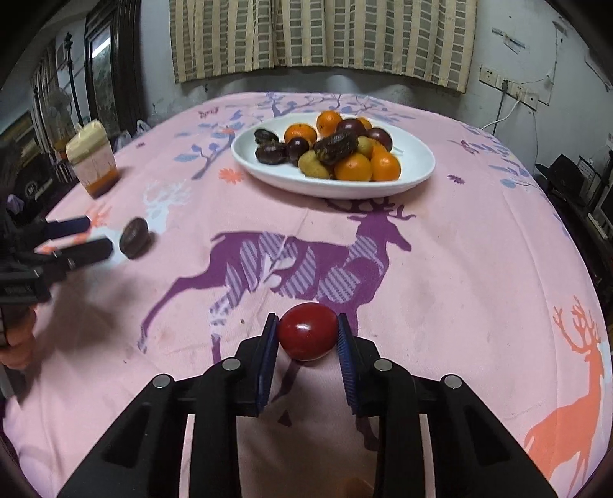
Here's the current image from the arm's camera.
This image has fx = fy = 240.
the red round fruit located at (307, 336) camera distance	11 centimeters
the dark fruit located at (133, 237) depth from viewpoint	17 centimeters
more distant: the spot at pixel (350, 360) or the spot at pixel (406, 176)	the spot at pixel (406, 176)
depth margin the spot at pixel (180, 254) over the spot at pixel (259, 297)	3 centimeters
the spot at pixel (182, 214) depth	22 centimeters
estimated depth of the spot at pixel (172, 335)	14 centimeters
